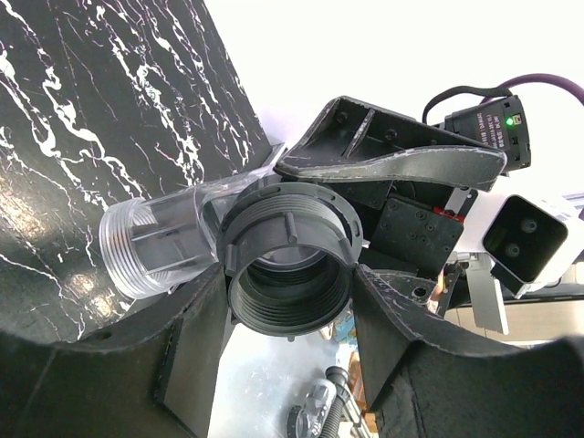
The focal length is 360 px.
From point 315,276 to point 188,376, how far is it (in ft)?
0.269

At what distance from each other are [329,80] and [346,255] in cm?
65.2

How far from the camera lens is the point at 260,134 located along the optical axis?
748 millimetres

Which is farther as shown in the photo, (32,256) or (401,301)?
(32,256)

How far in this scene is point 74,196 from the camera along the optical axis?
0.355 m

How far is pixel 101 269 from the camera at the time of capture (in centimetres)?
36.8

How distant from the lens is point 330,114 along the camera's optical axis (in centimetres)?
20.3

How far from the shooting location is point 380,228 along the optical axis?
23.5 centimetres

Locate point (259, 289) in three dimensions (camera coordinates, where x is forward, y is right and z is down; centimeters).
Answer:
(16.0, -1.5, 3.0)

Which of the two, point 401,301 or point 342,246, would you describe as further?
point 342,246

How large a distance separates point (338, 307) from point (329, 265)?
18mm

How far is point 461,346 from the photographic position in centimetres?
6.4

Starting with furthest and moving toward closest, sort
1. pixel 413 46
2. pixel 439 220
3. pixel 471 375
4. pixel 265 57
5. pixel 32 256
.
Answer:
pixel 265 57
pixel 413 46
pixel 32 256
pixel 439 220
pixel 471 375

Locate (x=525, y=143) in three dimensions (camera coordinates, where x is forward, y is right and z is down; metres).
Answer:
(0.247, 0.163, -0.055)

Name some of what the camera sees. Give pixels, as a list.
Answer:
- dark grey threaded ring fitting (287, 229)
- clear ridged tube (156, 247)

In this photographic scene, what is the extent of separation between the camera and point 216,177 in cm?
57.9

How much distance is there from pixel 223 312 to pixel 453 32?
0.678 metres

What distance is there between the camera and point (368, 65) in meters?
0.680
